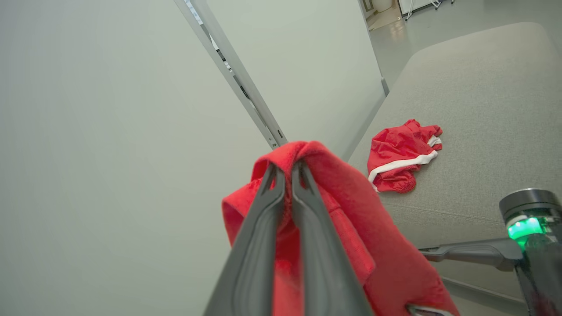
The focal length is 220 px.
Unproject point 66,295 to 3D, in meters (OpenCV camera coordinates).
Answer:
(-0.441, 0.299, 0.407)

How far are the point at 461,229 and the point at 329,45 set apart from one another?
90.3 centimetres

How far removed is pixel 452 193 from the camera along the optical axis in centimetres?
44.1

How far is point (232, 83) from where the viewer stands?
68.2cm

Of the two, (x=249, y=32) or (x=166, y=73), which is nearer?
(x=166, y=73)

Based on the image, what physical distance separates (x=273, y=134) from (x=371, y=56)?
92.1 cm

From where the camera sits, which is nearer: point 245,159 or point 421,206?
point 421,206

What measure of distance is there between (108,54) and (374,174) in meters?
0.673

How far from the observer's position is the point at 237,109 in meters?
0.691

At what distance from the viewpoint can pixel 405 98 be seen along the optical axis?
794 millimetres

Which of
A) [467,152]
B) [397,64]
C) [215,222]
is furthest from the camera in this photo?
[397,64]

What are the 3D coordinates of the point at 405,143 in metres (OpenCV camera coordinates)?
(0.318, -0.018, 0.539)

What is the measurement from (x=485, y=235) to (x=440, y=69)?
27.25 inches

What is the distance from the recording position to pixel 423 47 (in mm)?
2400

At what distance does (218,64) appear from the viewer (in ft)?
2.137

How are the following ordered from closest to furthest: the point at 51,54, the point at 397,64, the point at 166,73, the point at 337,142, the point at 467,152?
the point at 51,54 < the point at 467,152 < the point at 166,73 < the point at 337,142 < the point at 397,64

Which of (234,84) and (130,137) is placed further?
(234,84)

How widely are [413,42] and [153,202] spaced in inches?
128.18

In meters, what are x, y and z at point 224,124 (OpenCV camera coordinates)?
(-0.174, -0.082, 0.660)

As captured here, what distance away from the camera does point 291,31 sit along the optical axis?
84.4 cm

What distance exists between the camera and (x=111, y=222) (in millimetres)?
465

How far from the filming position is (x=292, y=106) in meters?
0.857

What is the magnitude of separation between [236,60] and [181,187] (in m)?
0.424
